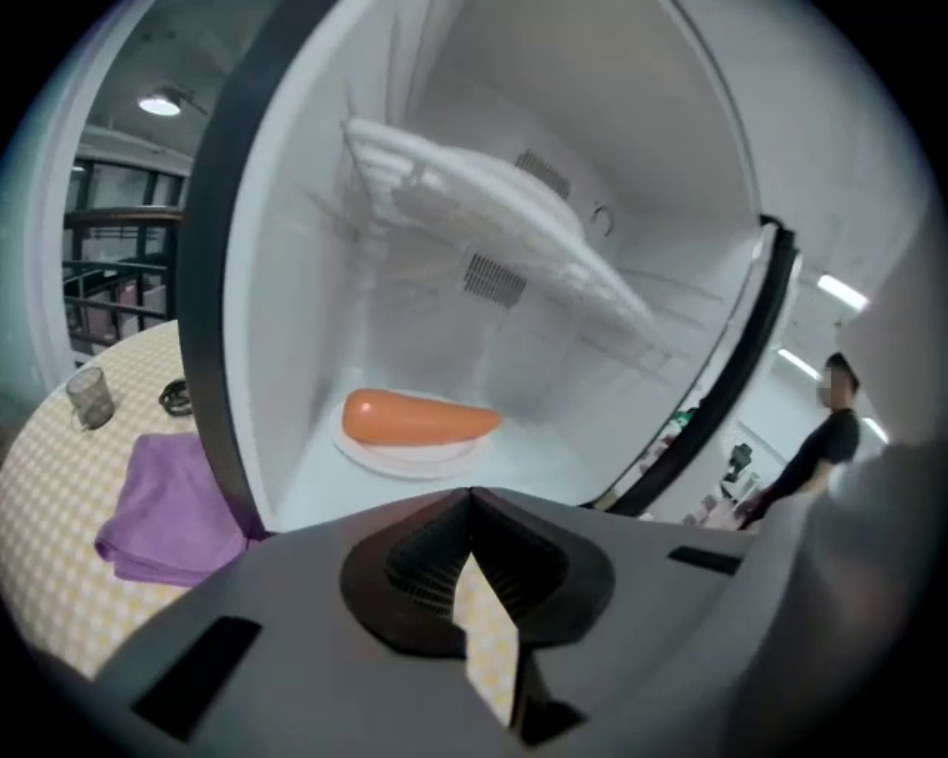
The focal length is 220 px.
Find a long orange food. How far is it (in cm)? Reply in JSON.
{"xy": [379, 416], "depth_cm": 18.2}
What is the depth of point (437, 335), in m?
0.279
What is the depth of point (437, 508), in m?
0.083
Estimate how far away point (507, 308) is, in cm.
29.6
